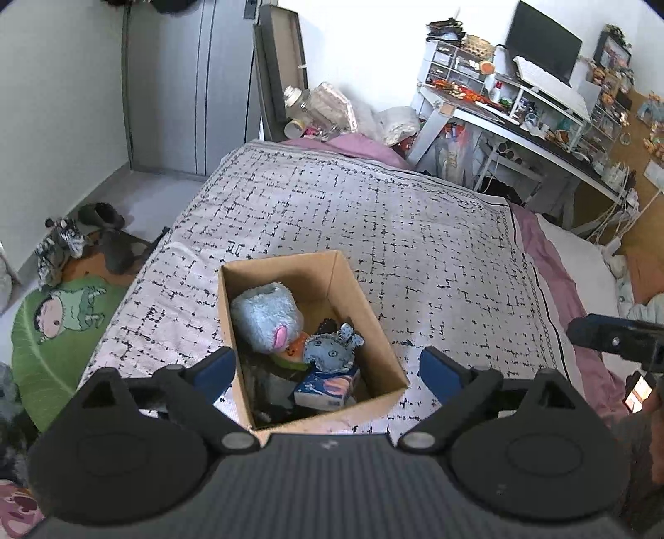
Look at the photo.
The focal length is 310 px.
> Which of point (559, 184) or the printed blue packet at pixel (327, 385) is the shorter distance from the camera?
The printed blue packet at pixel (327, 385)
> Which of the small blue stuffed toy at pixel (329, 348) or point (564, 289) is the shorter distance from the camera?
The small blue stuffed toy at pixel (329, 348)
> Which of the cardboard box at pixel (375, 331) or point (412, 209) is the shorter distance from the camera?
The cardboard box at pixel (375, 331)
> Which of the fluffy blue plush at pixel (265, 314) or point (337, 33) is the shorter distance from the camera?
The fluffy blue plush at pixel (265, 314)
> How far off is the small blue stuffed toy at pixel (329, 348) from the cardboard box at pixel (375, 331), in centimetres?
About 5.6 centimetres
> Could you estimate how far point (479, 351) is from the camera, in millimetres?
About 426 millimetres
